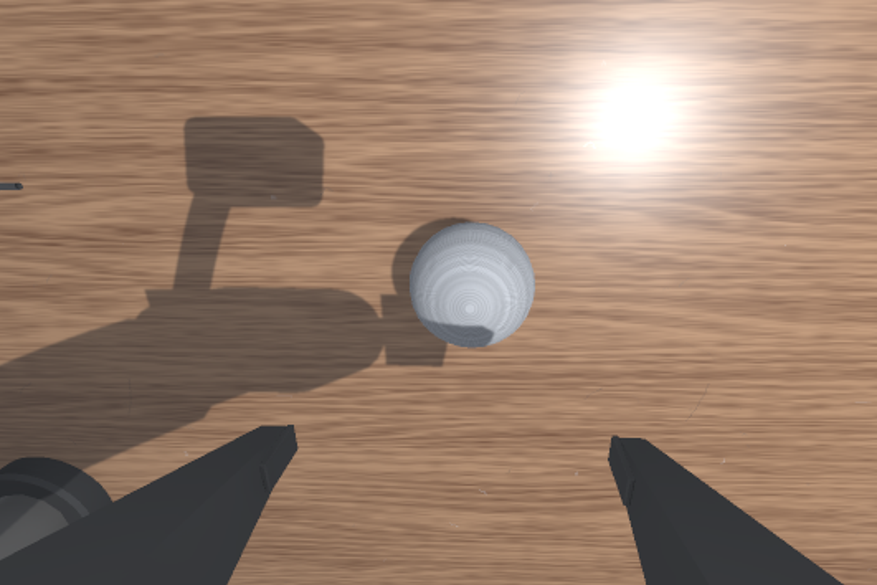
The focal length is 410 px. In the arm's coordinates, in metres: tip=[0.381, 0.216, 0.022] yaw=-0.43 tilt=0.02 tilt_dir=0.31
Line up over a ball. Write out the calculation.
Ball: pixel (471, 285)
Where the gripper would land: (467, 316)
Offset right in the image ≈ 0.002 m
Offset up in the image ≈ 0.015 m
Image right, in the arm's axes = (cos(yaw), sin(yaw)) = (cos(-0.43), sin(-0.43)) = (0.909, -0.417)
Image up, in the arm's axes = (-sin(yaw), cos(yaw)) = (0.417, 0.909)
Move = offset right · image right + offset up · image up = 0.002 · (0.909, -0.417) + 0.015 · (0.417, 0.909) = (0.008, 0.013) m
Goal = tip + move = (0.381, 0.216) + (0.008, 0.013) = (0.389, 0.229) m
Distance to move = √(0.008² + 0.013²) = 0.015 m
Lined up before the move (within 0.02 m)? 0.015 < 0.02, so yes
